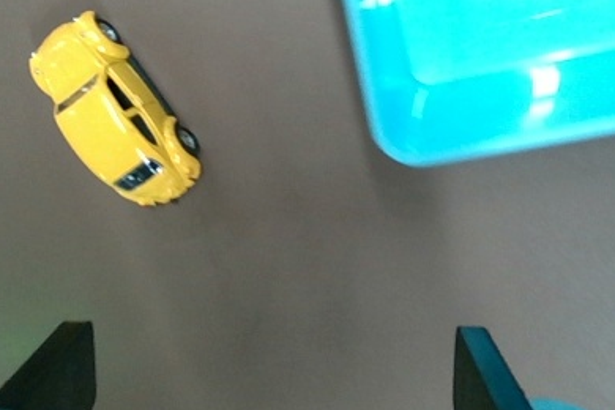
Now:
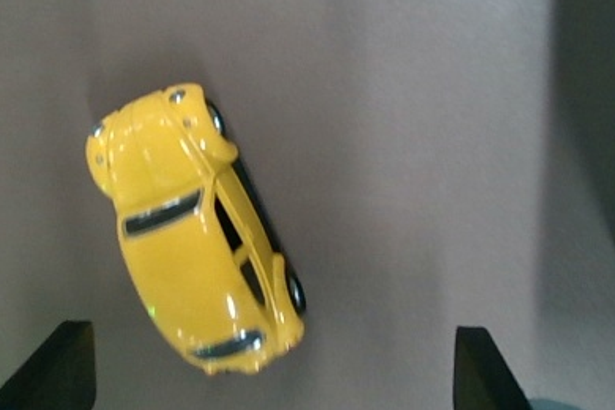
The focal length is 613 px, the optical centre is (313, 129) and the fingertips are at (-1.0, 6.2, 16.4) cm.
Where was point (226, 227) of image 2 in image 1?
[118, 95]
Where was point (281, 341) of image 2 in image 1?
[180, 171]
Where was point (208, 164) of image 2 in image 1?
[102, 58]
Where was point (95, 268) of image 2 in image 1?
[50, 144]
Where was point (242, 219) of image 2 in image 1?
[133, 92]
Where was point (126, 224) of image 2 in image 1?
[58, 107]
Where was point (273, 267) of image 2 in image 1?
[165, 122]
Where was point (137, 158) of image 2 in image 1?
[59, 64]
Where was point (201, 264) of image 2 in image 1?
[103, 120]
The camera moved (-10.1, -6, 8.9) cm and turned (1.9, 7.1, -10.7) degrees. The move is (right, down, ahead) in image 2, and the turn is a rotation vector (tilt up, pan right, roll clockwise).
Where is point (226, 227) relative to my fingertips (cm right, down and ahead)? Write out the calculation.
Same point in image 1: (118, 95)
Lens distortion: small
With the camera's turn undone = (118, 95) rotated by (-1.9, -7.1, 10.7) degrees = (40, 70)
Shift in x = 40 − 226 = -186 px
Pixels from centre = 40 − 313 = -273 px
Depth = (focal length × move right − pixels from centre × move ahead) ÷ shift = (613 × (-10.1) − (-273) × 8.9) ÷ (-186) = (-6191.3 − (-2429.7)) ÷ (-186) = -3761.6 ÷ (-186) = 20.2 cm
Right of the camera = (x − centre x) × depth ÷ focal length = (226 − 313) × 20.2 ÷ 613 = -2.9 cm
Down from the camera = (y − centre y) × depth ÷ focal length = (227 − 129) × 20.2 ÷ 613 = 3.2 cm
Offset = (right, down, depth) − fingertips = (-2.9, 3.2, 20.2) − (-1.0, 6.2, 16.4) = (-1.9, -3.0, 3.8) cm
Would closing now pinch that exact spot? no
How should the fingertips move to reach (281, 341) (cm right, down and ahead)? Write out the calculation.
Same point in image 1: (180, 171)
Lens distortion: small
With the camera's turn undone = (180, 171) rotated by (-1.9, -7.1, 10.7) degrees = (90, 160)
Shift in x = 90 − 281 = -191 px
Pixels from centre = 90 − 313 = -223 px
Depth = (focal length × move right − pixels from centre × move ahead) ÷ shift = (613 × (-10.1) − (-223) × 8.9) ÷ (-191) = (-6191.3 − (-1984.7)) ÷ (-191) = -4206.6 ÷ (-191) = 22.0 cm
Right of the camera = (x − centre x) × depth ÷ focal length = (281 − 313) × 22.0 ÷ 613 = -1.1 cm
Down from the camera = (y − centre y) × depth ÷ focal length = (341 − 129) × 22.0 ÷ 613 = 7.6 cm
Offset = (right, down, depth) − fingertips = (-1.1, 7.6, 22.0) − (-1.0, 6.2, 16.4) = (-0.1, 1.4, 5.6) cm
Would closing now pinch that exact spot? no
